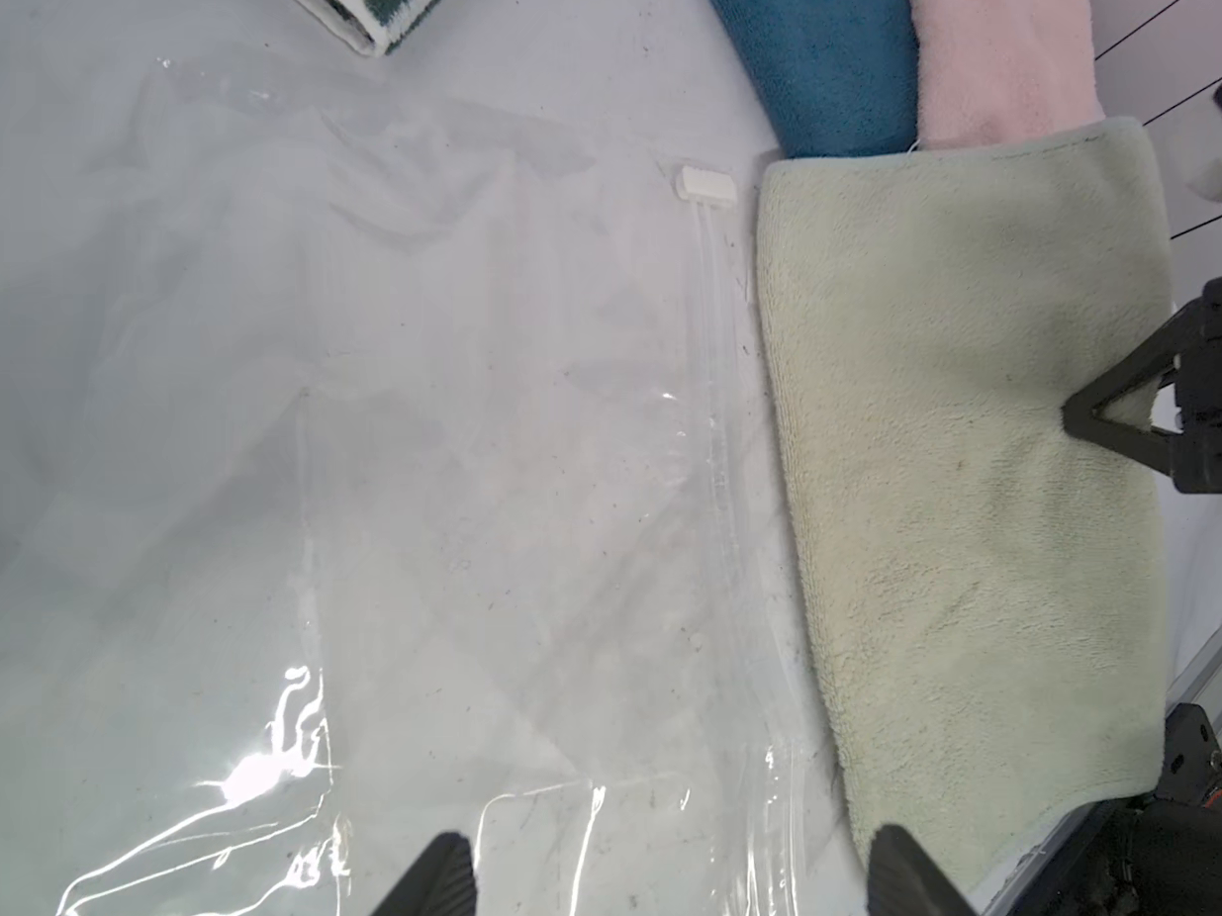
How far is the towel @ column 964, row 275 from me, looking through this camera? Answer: The camera is 330 millimeters from the towel @ column 964, row 275.
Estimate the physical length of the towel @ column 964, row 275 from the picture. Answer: Estimated 323 millimeters.
